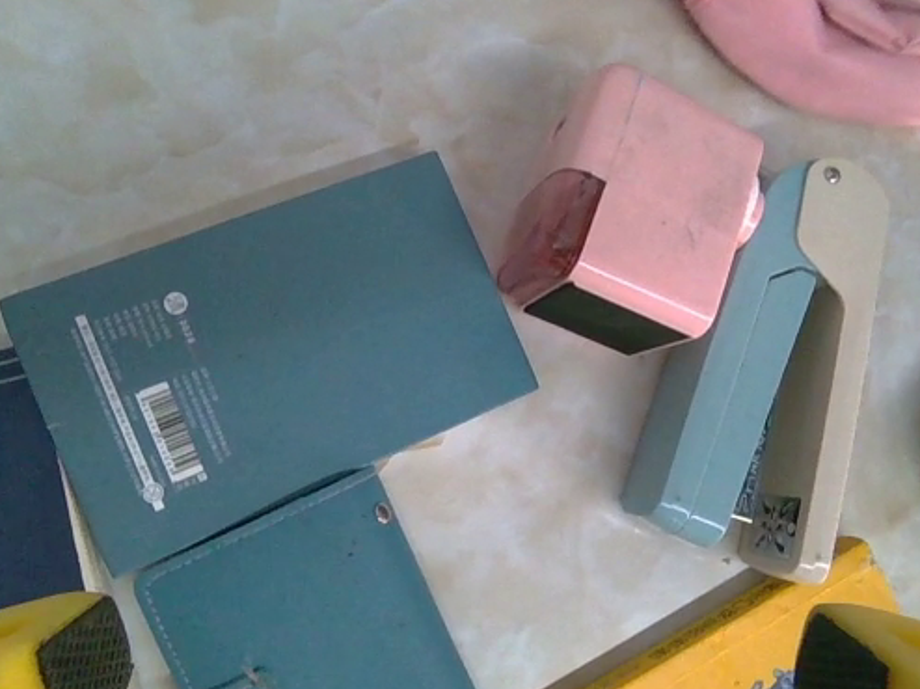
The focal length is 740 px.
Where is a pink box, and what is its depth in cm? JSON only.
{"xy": [635, 215], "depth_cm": 22.7}
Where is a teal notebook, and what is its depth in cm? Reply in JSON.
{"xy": [263, 354], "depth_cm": 23.4}
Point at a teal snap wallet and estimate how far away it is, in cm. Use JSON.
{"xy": [319, 652], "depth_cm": 22.9}
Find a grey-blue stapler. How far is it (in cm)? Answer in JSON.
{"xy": [766, 401], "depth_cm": 25.3}
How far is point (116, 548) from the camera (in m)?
0.218
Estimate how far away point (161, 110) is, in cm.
25.0
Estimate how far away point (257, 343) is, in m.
0.234
